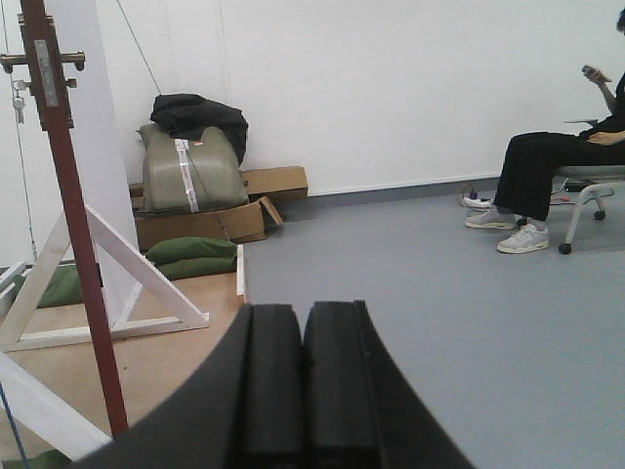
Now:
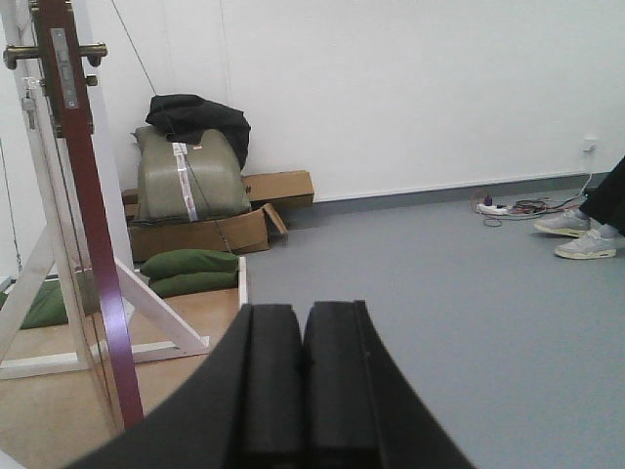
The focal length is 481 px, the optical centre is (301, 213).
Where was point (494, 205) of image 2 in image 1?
[479, 199]
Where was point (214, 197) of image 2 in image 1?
[214, 190]
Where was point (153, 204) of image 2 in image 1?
[157, 196]
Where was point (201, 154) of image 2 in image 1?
[202, 150]
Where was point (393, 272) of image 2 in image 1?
[379, 258]
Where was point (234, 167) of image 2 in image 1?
[233, 162]
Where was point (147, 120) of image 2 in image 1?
[152, 118]
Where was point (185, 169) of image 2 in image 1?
[186, 164]
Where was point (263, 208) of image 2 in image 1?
[260, 201]
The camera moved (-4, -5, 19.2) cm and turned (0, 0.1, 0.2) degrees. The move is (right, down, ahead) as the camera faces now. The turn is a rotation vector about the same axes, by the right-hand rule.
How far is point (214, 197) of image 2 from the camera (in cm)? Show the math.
Same point in image 1: (214, 190)
Lens distortion: small
Without the rotation = (214, 190) rotated by (0, -0.1, -0.2) degrees = (213, 190)
Disparity in y = 190 − 197 = -7 px, too small to triangulate
Depth ≈ 263.3 cm
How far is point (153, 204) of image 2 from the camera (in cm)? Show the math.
Same point in image 1: (157, 196)
Lens distortion: small
Without the rotation = (157, 196) rotated by (0, -0.1, -0.2) degrees = (156, 196)
Disparity in y = 196 − 204 = -8 px, too small to triangulate
Depth ≈ 257.3 cm
